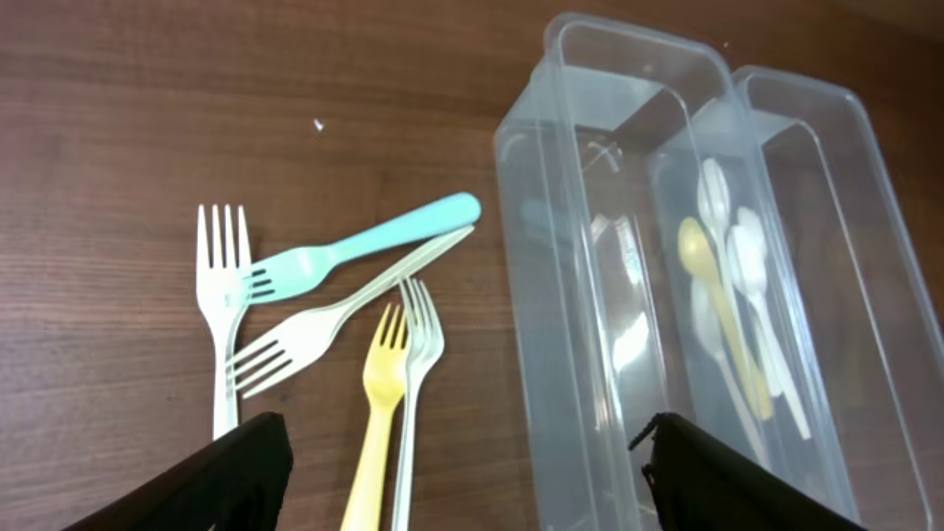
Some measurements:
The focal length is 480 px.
I need to know whether the yellow fork @ [385, 369] is less than 14cm from the hand's fingertips. (yes/no) No
To center the gripper on the white fork @ [221, 297], go left or right? Left
Determine the left-right offset of the thin white utensil @ [289, 347] from the fingertips. Left by 9.5cm
